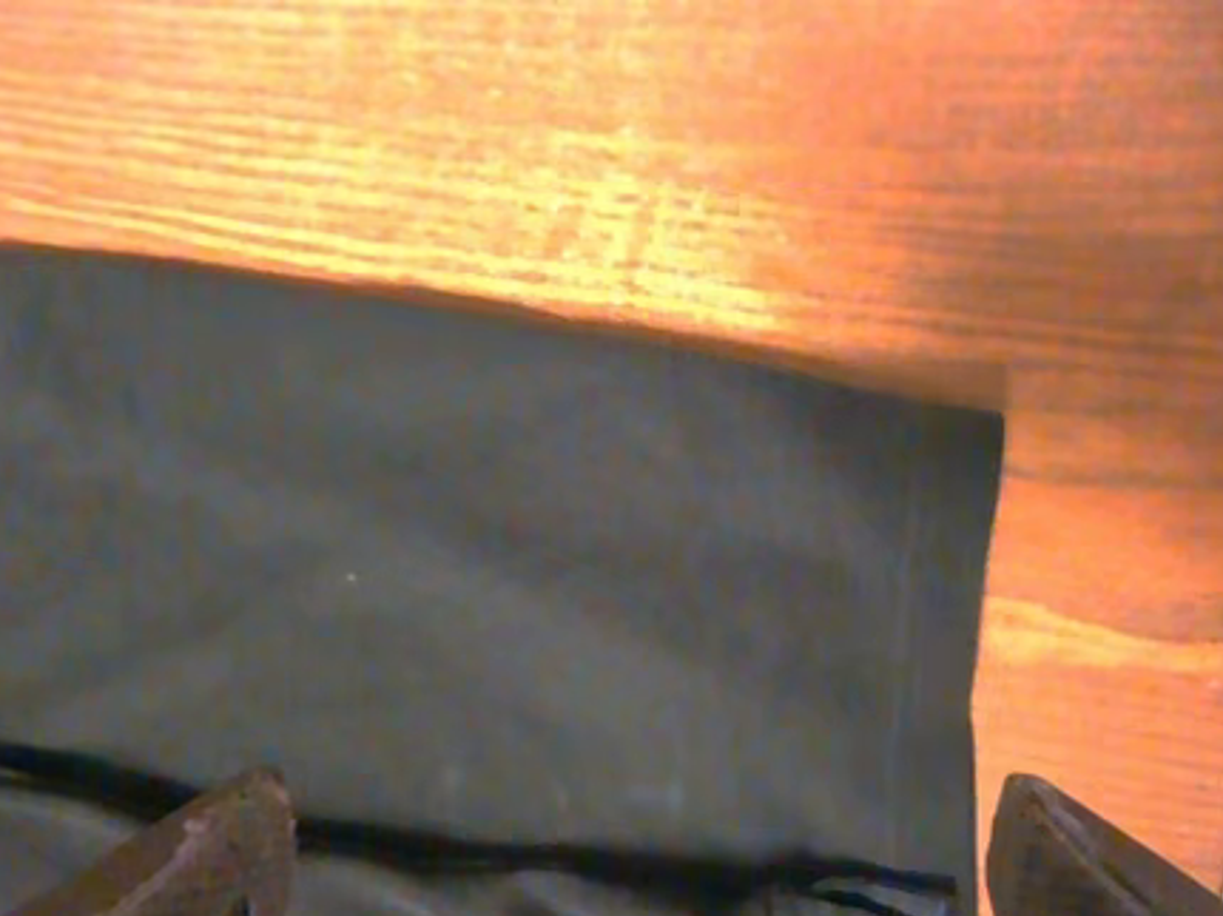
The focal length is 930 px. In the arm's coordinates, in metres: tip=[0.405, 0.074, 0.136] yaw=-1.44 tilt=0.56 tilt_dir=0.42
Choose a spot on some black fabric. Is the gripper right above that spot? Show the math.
Black fabric: pixel (197, 524)
Where the gripper would land: (745, 701)
Gap right in the image: about -0.162 m
Gap up in the image: about 0.049 m
Image right, in the arm's axes = (cos(yaw), sin(yaw)) = (cos(-1.44), sin(-1.44)) = (0.130, -0.991)
Image up, in the arm's axes = (-sin(yaw), cos(yaw)) = (0.991, 0.130)
Move = gap right * image right + gap up * image up = -0.162 * (0.130, -0.991) + 0.049 * (0.991, 0.130) = (0.027, 0.167) m
Goal = tip + move = (0.405, 0.074) + (0.027, 0.167) = (0.432, 0.241) m
Length of the move = sqrt(0.027^2 + 0.167^2) = 0.169 m
Lined up (within 0.02 m)? 0.169 >= 0.02, so no
